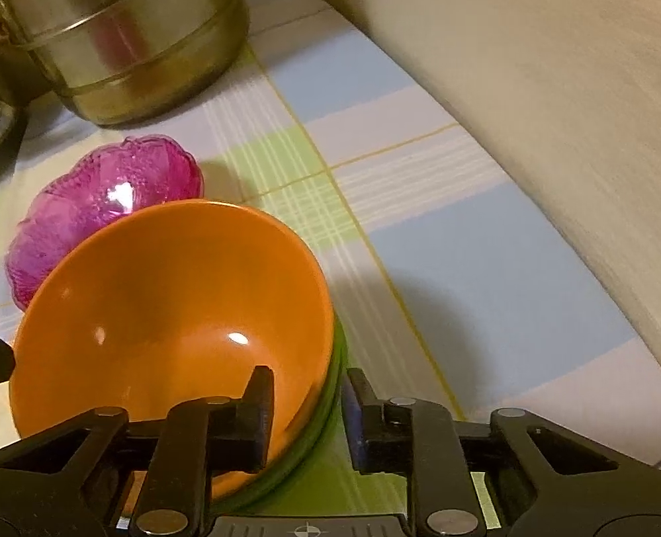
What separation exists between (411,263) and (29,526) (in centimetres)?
30.2

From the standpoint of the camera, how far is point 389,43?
49.3 centimetres

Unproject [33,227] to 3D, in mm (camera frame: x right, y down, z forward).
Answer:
(-264, -37, 385)

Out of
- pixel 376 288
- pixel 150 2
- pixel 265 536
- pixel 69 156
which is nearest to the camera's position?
pixel 265 536

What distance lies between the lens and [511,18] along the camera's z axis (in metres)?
0.27

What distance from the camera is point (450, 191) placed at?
36.3 cm

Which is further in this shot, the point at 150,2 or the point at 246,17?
the point at 246,17

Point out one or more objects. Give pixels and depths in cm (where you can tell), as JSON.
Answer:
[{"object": "pink glass bowl", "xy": [110, 194]}, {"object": "green bowl", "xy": [318, 432]}, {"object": "orange bowl", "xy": [176, 307], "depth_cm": 21.5}]

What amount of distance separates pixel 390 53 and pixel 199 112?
21.7cm

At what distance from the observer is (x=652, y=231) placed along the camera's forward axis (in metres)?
0.23

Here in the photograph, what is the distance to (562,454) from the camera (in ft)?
0.26

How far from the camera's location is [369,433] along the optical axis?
0.311 ft

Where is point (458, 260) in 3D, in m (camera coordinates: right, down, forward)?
(0.086, -0.005, 0.326)

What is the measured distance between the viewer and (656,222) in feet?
0.73

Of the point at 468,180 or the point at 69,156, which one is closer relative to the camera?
the point at 468,180

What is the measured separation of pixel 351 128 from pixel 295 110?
2.72 inches

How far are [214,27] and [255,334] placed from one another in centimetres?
39.7

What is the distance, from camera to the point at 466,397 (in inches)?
10.70
